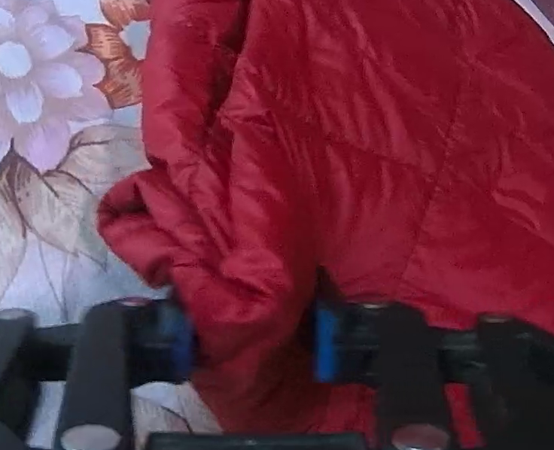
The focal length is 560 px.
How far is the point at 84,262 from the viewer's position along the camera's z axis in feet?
0.488

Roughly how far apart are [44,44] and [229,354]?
0.118 meters

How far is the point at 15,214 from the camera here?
0.142 metres

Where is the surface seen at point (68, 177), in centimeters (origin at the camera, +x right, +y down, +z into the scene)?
(-6.1, -1.3, 15.5)

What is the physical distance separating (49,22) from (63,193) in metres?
0.064

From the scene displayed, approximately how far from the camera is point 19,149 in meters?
0.149

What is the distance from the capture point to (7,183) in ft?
0.472

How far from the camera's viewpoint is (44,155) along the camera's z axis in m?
0.154

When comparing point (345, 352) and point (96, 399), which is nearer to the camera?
point (96, 399)

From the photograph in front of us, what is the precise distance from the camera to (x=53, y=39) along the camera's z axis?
0.169m

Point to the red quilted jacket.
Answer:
(385, 118)

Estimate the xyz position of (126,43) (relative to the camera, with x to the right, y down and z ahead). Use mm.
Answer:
(-54, -64, 185)

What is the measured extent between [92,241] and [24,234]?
20 millimetres

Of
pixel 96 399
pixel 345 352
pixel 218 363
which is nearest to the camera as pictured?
pixel 96 399

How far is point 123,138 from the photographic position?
16.8 cm

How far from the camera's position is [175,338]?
10.4 cm
